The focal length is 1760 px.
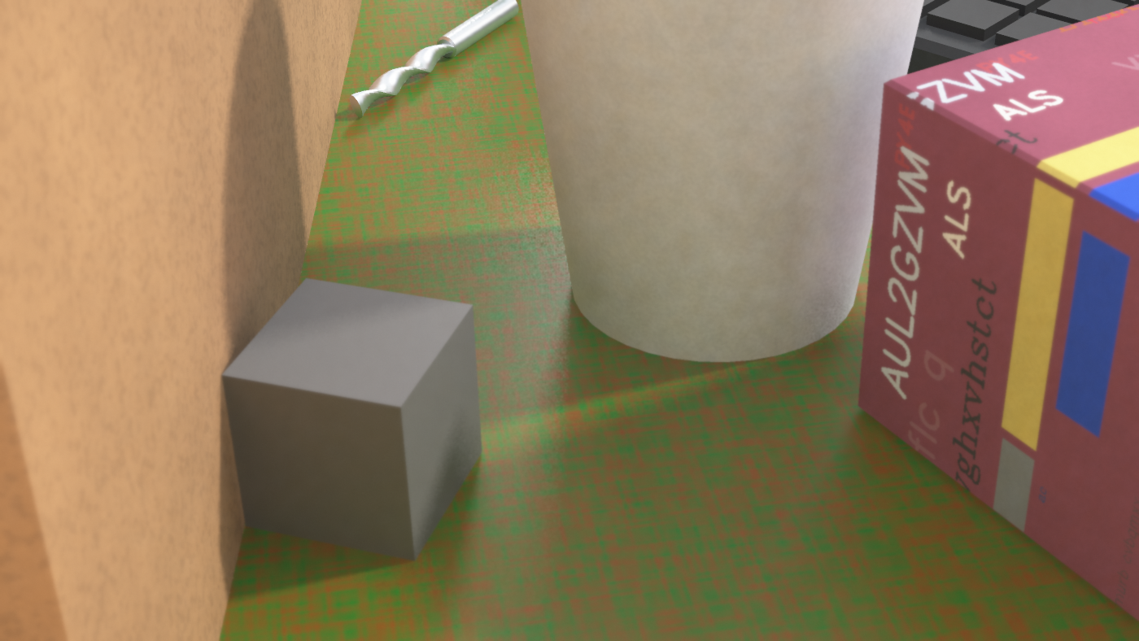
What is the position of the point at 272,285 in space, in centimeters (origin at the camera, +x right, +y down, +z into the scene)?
(-5.6, -0.6, 32.8)

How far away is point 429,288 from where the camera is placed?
35.8 cm

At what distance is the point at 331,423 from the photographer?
0.276m

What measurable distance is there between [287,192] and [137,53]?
12.0 centimetres

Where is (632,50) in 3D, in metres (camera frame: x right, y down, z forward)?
(0.011, -0.045, 0.293)

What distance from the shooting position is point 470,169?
401 mm

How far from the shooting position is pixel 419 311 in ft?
0.960

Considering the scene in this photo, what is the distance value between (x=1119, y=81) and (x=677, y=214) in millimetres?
78

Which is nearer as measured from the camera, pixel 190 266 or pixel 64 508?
pixel 64 508

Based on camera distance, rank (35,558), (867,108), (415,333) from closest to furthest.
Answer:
(35,558) → (415,333) → (867,108)

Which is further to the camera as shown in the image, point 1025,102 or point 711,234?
point 711,234

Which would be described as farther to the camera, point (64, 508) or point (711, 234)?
point (711, 234)

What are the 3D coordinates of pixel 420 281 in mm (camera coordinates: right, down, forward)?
(-31, -8, 360)

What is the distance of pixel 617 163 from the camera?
311mm

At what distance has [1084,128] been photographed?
0.876 ft

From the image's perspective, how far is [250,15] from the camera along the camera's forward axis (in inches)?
12.35

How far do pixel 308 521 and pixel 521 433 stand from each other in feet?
0.147

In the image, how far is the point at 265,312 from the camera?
12.62 inches

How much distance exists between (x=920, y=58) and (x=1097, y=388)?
0.582ft

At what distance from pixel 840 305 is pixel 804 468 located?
4.6 cm

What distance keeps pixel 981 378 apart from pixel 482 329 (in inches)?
4.05

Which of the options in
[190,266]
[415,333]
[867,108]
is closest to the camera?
[190,266]

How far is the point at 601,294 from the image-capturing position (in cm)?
33.5
